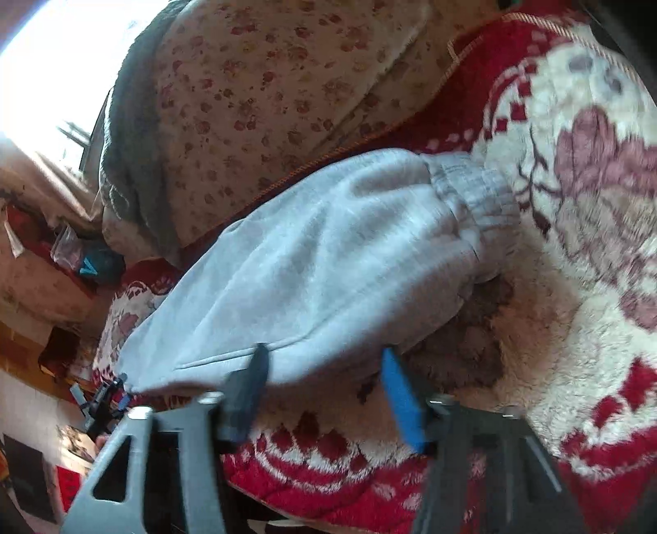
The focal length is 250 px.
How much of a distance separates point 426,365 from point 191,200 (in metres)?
0.602

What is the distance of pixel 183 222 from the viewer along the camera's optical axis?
57.6cm

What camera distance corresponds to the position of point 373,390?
0.172 m

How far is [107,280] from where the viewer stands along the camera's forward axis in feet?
3.073

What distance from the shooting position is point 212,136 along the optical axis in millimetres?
426

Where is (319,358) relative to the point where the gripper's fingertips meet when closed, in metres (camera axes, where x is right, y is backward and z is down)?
(-0.004, -0.001, 0.004)

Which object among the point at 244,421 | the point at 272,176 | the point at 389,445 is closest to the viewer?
the point at 244,421

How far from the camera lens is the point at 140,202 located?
54.4cm

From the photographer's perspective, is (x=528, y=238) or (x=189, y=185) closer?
(x=528, y=238)

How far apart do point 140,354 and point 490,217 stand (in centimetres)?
62.5

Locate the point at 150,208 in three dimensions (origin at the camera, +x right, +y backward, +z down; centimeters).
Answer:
(-46.7, -53.6, -19.7)

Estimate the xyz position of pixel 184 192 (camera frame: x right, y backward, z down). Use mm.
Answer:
(-347, -528, -223)

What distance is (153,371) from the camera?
366 millimetres

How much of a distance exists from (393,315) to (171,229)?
674mm

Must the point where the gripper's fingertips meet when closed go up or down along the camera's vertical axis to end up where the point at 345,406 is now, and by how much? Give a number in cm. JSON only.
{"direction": "down", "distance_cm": 6.0}

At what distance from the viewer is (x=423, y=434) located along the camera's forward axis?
62mm

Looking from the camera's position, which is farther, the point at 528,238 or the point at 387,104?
the point at 387,104

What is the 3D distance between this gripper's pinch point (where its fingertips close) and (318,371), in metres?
0.013

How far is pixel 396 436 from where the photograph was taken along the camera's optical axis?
14.7cm

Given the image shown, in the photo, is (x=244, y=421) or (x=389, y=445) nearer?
(x=244, y=421)

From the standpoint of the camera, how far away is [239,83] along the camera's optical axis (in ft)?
1.146

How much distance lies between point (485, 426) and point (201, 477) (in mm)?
81

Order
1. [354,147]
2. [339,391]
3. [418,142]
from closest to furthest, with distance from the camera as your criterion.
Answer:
[339,391]
[418,142]
[354,147]

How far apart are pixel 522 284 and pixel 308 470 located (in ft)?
0.725

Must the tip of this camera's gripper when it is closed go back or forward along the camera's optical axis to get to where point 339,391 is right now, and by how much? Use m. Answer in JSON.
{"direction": "forward", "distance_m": 0.056}

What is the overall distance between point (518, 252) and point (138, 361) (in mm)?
654

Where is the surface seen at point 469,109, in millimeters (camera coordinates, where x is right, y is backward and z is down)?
(186, -226, -221)
